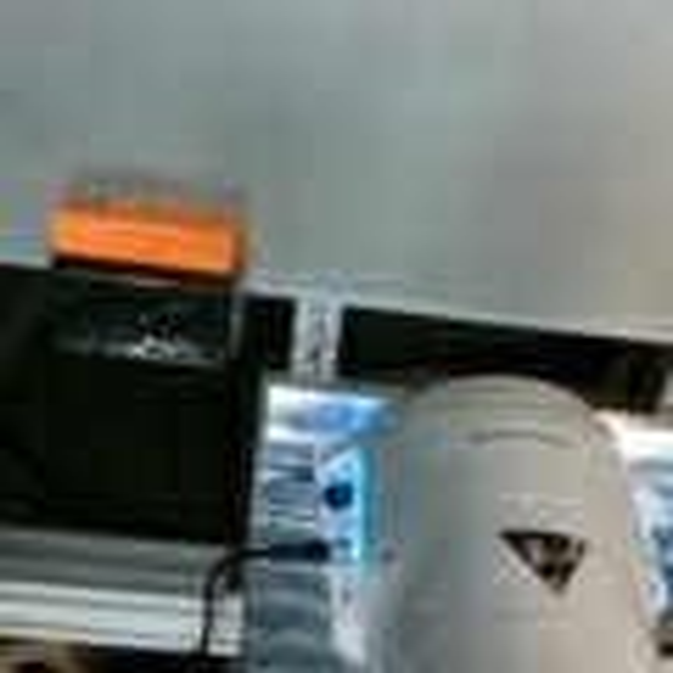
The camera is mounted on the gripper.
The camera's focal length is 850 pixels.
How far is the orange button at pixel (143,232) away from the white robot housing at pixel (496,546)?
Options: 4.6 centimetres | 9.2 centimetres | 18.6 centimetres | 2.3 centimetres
18.6 centimetres
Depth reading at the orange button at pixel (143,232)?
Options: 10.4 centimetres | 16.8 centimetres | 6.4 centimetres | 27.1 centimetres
27.1 centimetres
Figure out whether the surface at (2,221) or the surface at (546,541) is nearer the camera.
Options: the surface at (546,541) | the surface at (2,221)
the surface at (2,221)
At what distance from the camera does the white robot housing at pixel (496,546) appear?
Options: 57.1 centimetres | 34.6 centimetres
34.6 centimetres
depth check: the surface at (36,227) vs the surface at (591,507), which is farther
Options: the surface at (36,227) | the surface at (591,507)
the surface at (591,507)
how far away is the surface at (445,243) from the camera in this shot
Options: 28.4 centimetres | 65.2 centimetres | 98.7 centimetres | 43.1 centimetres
28.4 centimetres
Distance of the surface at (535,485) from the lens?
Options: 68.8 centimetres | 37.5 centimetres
37.5 centimetres
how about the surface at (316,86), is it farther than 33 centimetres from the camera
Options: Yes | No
No
